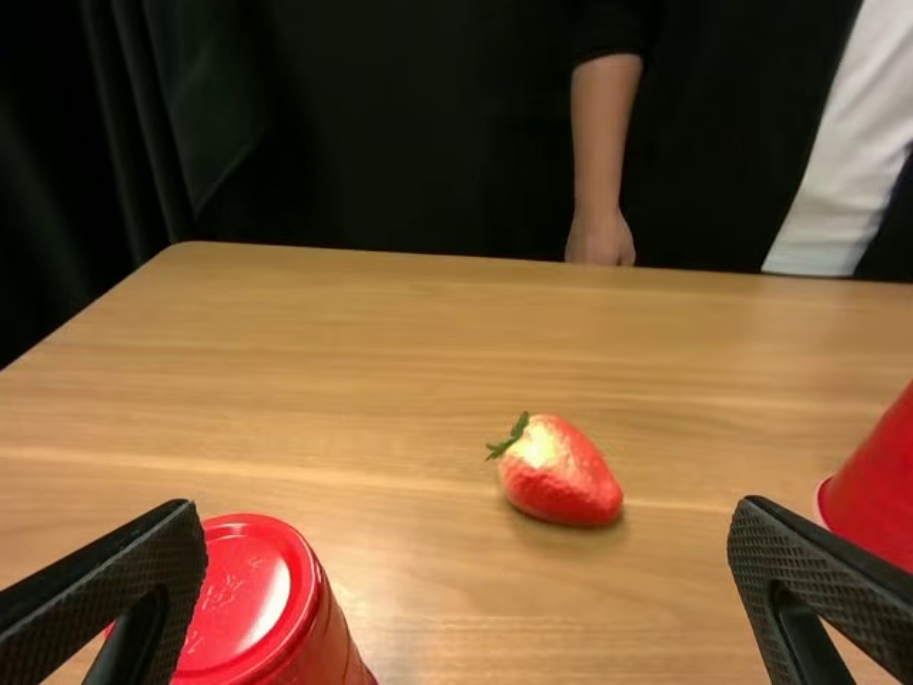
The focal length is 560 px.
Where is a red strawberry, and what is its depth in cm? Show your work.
Pixel: (557, 477)
Edge pixels: (513, 428), (598, 524)
Apparent size = sqrt((598 - 513)^2 + (524 - 428)^2) = 128 px
Real size: about 7.3 cm
Depth = focal length * real size / apparent size = 560 * 7.3 / 128 = 31.9 cm
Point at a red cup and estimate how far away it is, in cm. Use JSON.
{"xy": [866, 498], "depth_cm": 31.0}
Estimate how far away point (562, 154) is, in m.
0.632
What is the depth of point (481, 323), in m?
0.523
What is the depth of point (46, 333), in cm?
66.1
